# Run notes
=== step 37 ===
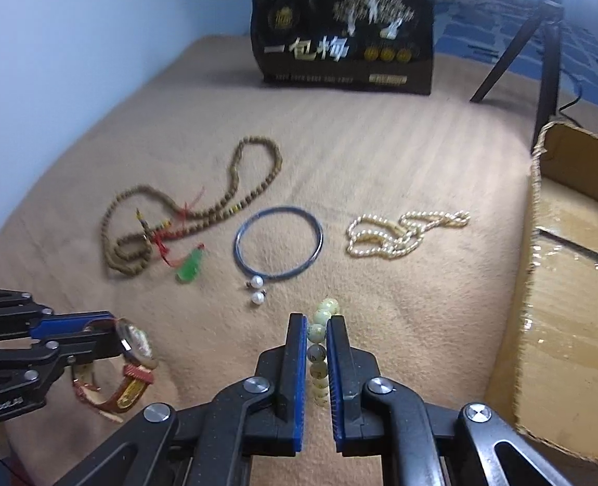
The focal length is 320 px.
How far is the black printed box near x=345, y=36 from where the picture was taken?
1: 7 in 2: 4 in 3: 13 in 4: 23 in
3
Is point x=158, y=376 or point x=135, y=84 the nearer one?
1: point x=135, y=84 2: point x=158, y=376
2
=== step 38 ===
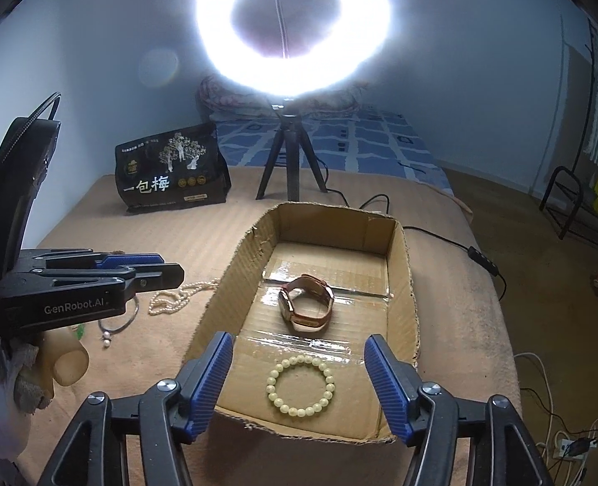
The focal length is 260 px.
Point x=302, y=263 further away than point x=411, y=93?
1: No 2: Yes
1
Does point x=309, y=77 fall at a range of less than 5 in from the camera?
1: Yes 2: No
2
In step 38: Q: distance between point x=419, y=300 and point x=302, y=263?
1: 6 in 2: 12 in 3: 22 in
1
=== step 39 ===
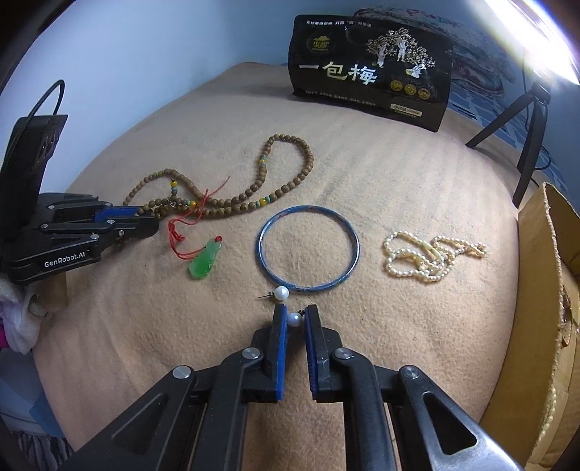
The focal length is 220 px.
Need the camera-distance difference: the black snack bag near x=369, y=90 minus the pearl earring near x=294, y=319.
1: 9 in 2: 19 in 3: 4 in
3
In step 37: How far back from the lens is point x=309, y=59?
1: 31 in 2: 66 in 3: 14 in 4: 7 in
3
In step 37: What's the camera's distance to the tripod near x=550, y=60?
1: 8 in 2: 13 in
1
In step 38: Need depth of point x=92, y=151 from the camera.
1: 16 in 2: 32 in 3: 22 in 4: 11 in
3
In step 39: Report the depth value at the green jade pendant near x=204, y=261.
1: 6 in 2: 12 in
1
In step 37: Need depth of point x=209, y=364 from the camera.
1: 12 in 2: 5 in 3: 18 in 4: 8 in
4
